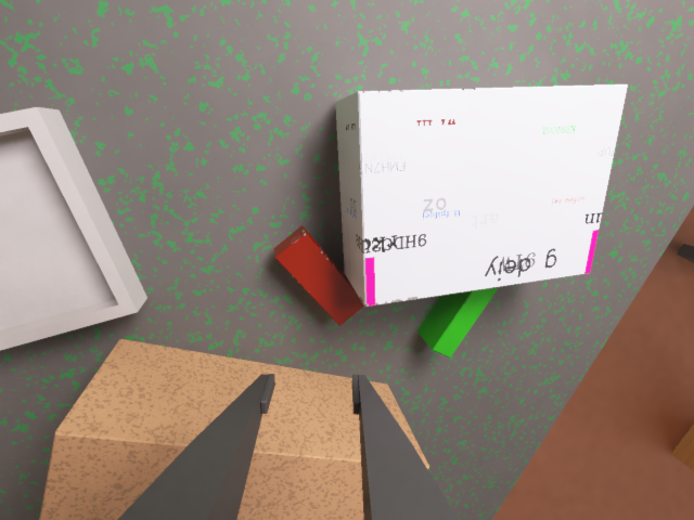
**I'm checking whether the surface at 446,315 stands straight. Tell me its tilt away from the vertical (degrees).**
~0 deg.

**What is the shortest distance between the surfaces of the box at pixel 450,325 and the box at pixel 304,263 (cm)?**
~6 centimeters.

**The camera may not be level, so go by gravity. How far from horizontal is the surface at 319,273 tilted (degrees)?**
~0 deg.

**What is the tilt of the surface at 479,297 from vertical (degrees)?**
~90 deg.

